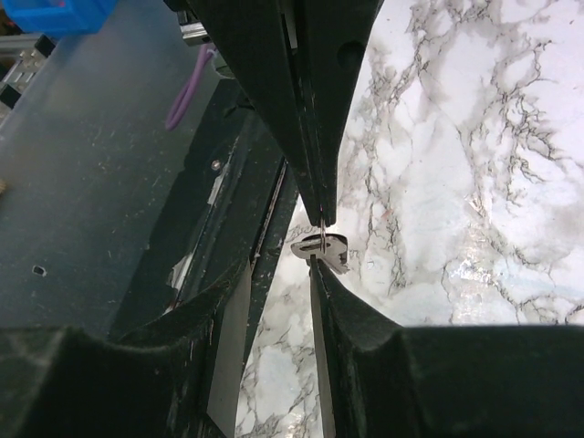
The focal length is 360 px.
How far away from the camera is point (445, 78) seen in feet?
1.25

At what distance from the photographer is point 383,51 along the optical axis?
16.67 inches

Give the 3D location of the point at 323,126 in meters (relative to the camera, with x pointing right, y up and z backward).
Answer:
(0.010, 0.031, -0.118)

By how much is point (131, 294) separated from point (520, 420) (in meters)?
0.39

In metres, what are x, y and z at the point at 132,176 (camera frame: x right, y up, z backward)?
(-0.201, 0.055, -0.443)

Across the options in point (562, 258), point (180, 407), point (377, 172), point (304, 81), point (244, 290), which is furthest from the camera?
point (377, 172)

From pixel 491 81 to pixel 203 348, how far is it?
404 millimetres

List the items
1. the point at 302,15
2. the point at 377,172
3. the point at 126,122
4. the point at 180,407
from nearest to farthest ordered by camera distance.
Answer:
1. the point at 180,407
2. the point at 302,15
3. the point at 377,172
4. the point at 126,122

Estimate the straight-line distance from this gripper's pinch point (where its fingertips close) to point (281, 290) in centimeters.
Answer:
18.6

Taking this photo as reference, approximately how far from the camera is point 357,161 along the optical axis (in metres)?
0.37

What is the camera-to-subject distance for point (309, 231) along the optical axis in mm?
348

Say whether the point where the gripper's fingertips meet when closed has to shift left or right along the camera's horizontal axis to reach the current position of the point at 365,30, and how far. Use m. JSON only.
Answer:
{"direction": "right", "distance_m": 0.024}

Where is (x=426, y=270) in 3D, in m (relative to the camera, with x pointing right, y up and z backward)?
(0.112, -0.042, -0.303)

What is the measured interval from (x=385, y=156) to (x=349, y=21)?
28.4 cm

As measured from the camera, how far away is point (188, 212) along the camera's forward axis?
395 mm

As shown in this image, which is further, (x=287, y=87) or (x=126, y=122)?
(x=126, y=122)

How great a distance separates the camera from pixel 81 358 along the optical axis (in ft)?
0.12

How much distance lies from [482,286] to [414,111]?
0.626 ft

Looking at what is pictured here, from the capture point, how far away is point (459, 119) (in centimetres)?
35.6

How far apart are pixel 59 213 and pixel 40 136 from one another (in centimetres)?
16.7

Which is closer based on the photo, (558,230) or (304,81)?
(304,81)

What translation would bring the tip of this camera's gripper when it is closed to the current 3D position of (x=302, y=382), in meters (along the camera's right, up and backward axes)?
(0.013, -0.112, -0.142)

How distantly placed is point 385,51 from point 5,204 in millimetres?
540

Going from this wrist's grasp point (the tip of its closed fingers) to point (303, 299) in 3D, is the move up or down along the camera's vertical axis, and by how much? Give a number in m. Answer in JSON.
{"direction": "down", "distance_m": 0.051}

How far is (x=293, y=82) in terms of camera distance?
0.343 ft

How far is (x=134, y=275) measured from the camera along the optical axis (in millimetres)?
378
